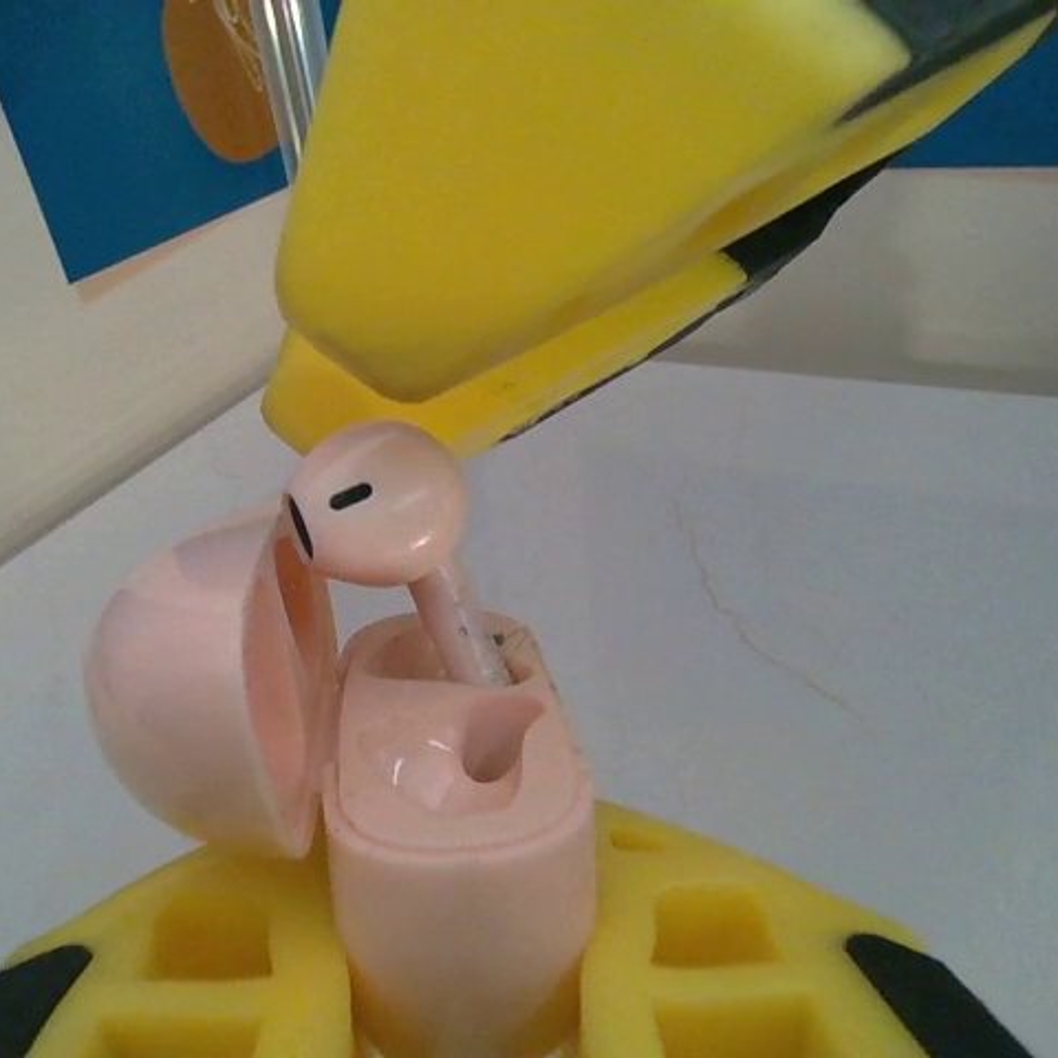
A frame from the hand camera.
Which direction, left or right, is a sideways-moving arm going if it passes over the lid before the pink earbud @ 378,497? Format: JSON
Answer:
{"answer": "right"}
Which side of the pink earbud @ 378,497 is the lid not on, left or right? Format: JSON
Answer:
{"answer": "right"}
